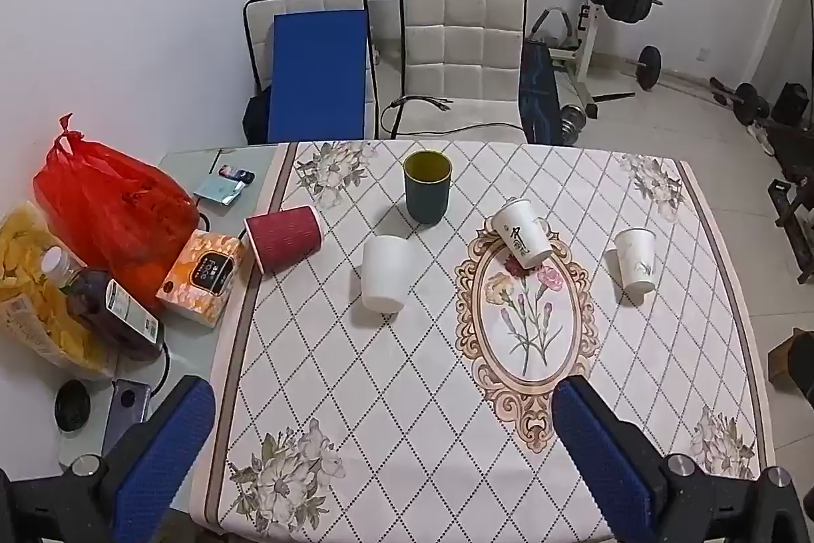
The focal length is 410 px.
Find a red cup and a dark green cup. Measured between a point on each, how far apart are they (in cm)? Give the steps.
Red cup: pixel (281, 236), depth ≈ 59.2 cm
Dark green cup: pixel (429, 170), depth ≈ 62.7 cm
Offset across the image ≈ 24.8 cm
Depth offset = 62.7 - 59.2 = 3.5 cm
Distance = sqrt(offset across the image^2 + depth offset^2) = sqrt(24.8^2 + 3.5^2) = 25.0 cm
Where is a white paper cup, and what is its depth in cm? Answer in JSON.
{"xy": [636, 245], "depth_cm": 54.3}
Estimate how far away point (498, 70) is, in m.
1.241
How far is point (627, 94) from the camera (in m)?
2.049
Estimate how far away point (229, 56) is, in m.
1.081
